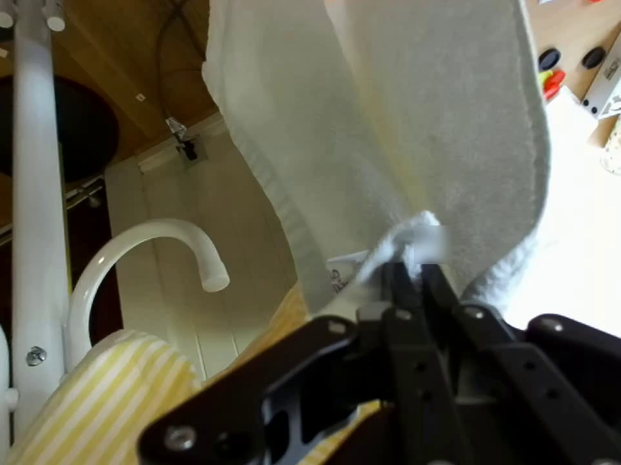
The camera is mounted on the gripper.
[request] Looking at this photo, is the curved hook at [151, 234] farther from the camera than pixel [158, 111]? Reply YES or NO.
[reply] NO
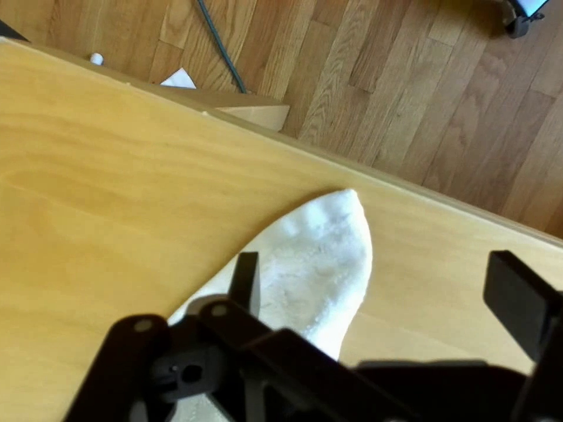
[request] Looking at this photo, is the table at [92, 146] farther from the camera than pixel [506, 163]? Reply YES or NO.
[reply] NO
